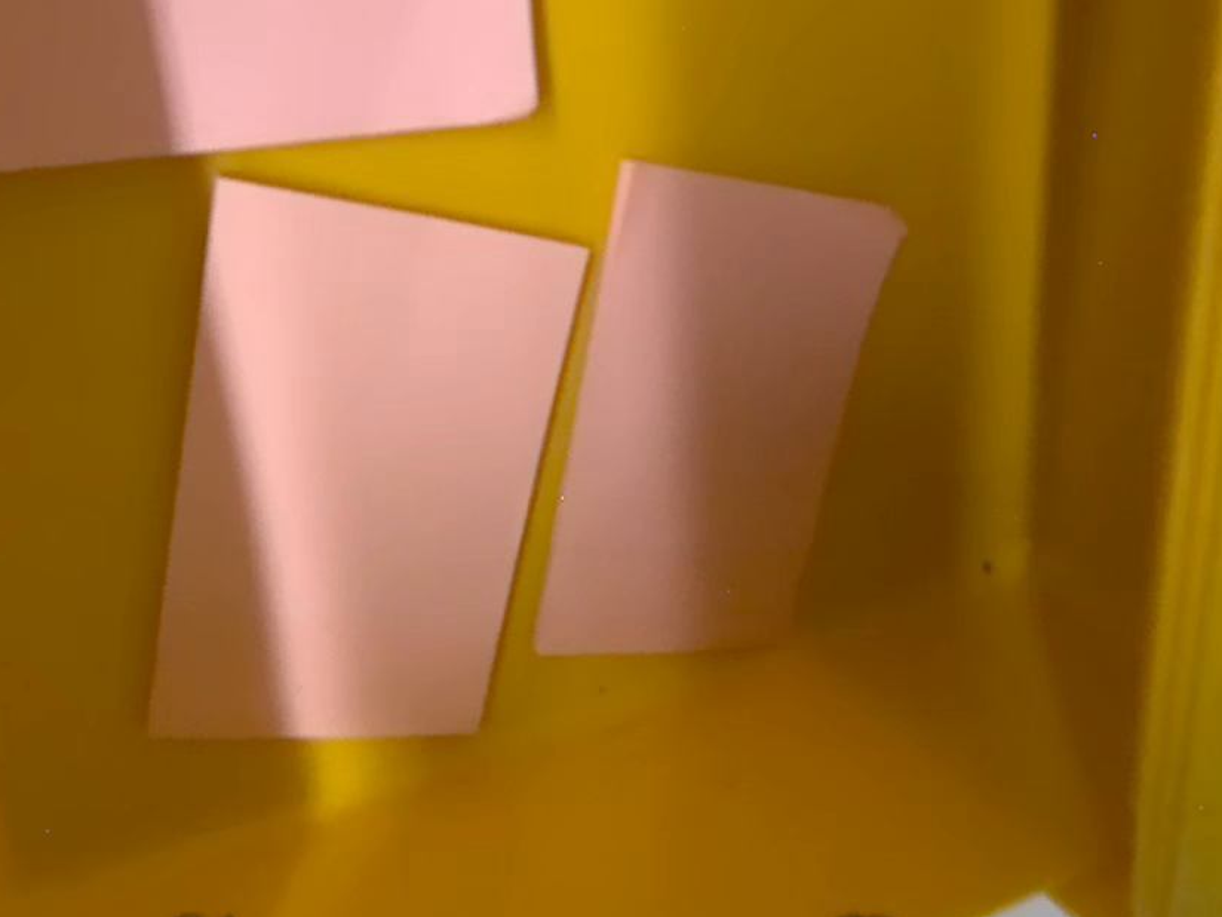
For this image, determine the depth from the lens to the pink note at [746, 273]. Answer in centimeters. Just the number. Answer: 16.7
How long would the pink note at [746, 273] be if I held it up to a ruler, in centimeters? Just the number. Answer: 7.8
